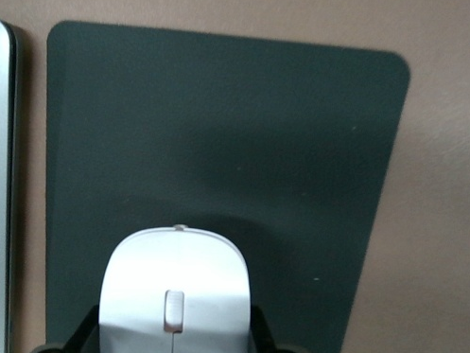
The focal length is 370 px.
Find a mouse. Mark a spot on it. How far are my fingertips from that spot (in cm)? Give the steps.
Where the fingertips would meet: pixel (175, 336), depth ≈ 16.4 cm
Mouse: pixel (174, 322), depth ≈ 13.0 cm
Forward = object depth − fingertip depth = 13.0 − 16.4 = -3.4 cm
Right of the fingertips ≈ 0.2 cm
Down from the fingertips ≈ -1.8 cm
Straight-line distance = √(forward² + right² + down²) = √((-3.4)² + 0.2² + (-1.8)²) = 3.9 cm
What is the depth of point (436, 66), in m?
0.152
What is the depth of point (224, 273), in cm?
13.0
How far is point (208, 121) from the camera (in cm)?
16.8
